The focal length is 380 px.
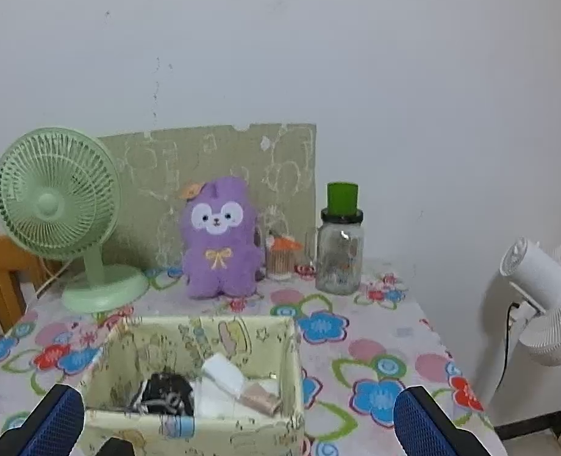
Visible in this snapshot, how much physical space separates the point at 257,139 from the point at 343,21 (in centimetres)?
28.9

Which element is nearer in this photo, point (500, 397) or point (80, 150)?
point (80, 150)

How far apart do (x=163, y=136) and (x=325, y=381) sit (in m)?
0.520

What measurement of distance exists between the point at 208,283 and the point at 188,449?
1.239 ft

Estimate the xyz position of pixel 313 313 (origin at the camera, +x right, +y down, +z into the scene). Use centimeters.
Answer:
(5.2, 13.3, 57.8)

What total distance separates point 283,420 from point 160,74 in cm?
62.7

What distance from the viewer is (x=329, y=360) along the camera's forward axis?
0.464 metres

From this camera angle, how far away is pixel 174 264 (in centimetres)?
75.9

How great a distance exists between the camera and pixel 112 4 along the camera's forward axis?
584 mm

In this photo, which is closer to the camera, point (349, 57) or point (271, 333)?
point (271, 333)

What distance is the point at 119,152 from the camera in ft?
2.234

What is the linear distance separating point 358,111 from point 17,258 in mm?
779

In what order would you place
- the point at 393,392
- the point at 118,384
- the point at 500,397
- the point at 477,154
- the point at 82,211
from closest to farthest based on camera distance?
1. the point at 118,384
2. the point at 393,392
3. the point at 82,211
4. the point at 477,154
5. the point at 500,397

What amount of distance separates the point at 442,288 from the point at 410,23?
57.5 centimetres

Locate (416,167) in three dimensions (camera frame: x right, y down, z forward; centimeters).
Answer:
(27.5, -12.8, 72.5)

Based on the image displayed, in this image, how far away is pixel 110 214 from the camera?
1.726 ft

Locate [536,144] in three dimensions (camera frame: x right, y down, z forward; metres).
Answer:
(0.598, -0.216, 0.714)

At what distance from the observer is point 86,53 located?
610 millimetres

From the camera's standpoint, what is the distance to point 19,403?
35.1 cm

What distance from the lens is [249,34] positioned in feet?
2.071

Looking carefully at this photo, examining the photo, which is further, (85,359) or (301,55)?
(301,55)

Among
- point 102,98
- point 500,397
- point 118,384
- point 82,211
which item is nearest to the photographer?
point 118,384

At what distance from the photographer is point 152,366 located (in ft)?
1.290
